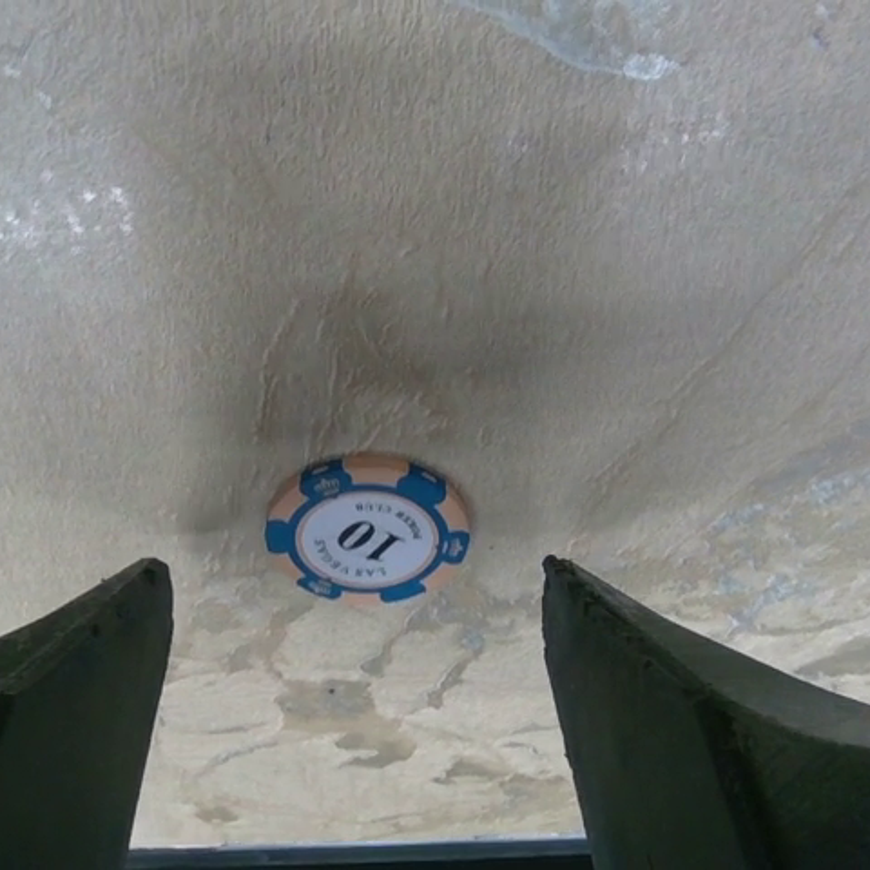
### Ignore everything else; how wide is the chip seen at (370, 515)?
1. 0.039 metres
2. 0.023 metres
1. 0.039 metres

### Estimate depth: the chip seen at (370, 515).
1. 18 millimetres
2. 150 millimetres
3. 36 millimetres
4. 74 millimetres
2. 150 millimetres

